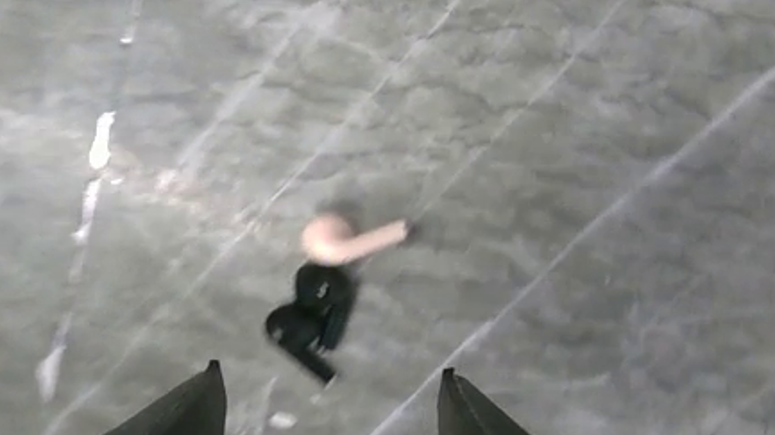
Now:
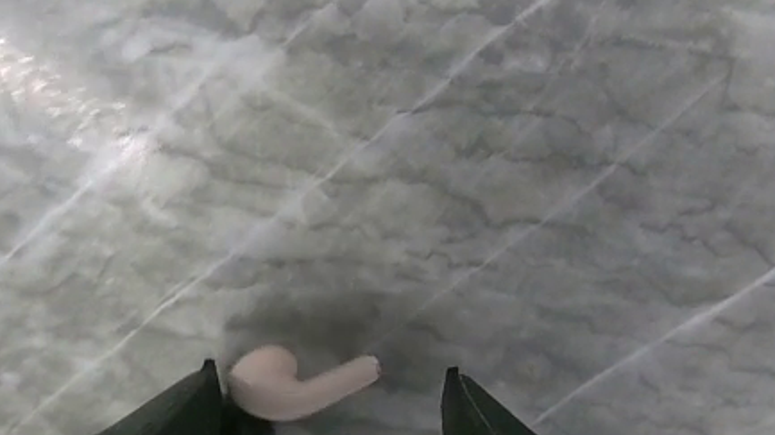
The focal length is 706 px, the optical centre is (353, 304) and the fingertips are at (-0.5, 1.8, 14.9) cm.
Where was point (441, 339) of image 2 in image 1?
[468, 204]
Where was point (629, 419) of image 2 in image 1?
[623, 259]
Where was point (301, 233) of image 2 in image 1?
[362, 133]
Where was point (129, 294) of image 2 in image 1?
[251, 190]
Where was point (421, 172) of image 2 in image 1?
[438, 79]
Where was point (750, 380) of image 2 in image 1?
[715, 217]
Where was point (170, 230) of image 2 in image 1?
[276, 140]
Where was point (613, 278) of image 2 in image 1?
[588, 143]
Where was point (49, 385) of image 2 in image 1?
[200, 266]
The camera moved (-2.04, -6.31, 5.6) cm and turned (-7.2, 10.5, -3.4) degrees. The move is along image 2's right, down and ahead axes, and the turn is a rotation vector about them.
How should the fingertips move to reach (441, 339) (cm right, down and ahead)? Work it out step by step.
Match in image 1: (468, 204)
Lens distortion: small
Corrected for the turn = (468, 204) rotated by (7.2, -10.5, 3.4) degrees = (347, 117)
Shift in y = 117 - 339 = -222 px
Pixels from centre = 117 - 304 = -187 px
Depth = (focal length × move down - pixels from centre × move ahead) / shift = (706 × (-6.31) - (-187) × 5.6) / (-222) = (-4454.86 - (-1047.2)) / (-222) = -3407.66 / (-222) = 15.3 cm
Right of the camera = (x - centre x) × depth / focal length = (441 - 353) × 15.3 / 706 = 1.9 cm
Down from the camera = (y - centre y) × depth / focal length = (339 - 304) × 15.3 / 706 = 0.8 cm
Offset = (right, down, depth) - fingertips = (1.9, 0.8, 15.3) - (-0.5, 1.8, 14.9) = (2.4, -1.0, 0.4) cm
Would the fingertips close on that exact spot? maybe
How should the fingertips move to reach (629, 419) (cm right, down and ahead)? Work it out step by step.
Match in image 1: (623, 259)
Lens distortion: small
Corrected for the turn = (623, 259) rotated by (7.2, -10.5, 3.4) degrees = (490, 185)
Shift in y = 185 - 419 = -234 px
Pixels from centre = 185 - 304 = -119 px
Depth = (focal length × move down - pixels from centre × move ahead) / shift = (706 × (-6.31) - (-119) × 5.6) / (-234) = (-4454.86 - (-666.4)) / (-234) = -3788.46 / (-234) = 16.2 cm
Right of the camera = (x - centre x) × depth / focal length = (629 - 353) × 16.2 / 706 = 6.3 cm
Down from the camera = (y - centre y) × depth / focal length = (419 - 304) × 16.2 / 706 = 2.6 cm
Offset = (right, down, depth) - fingertips = (6.3, 2.6, 16.2) - (-0.5, 1.8, 14.9) = (6.8, 0.8, 1.3) cm
Would the fingertips close on that exact spot? no
